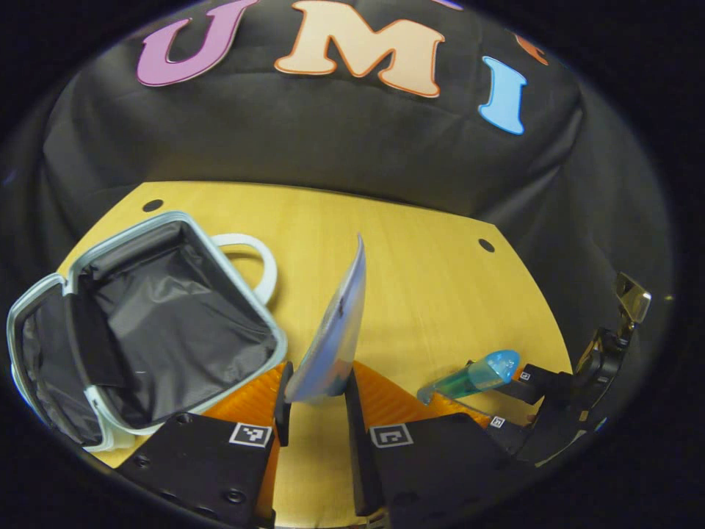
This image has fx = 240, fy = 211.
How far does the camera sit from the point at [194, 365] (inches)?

That's 7.7in.

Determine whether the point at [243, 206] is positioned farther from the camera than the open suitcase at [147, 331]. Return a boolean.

true

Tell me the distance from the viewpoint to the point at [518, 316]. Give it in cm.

Roughly 39.0cm.

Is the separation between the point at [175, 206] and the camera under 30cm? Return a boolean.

false

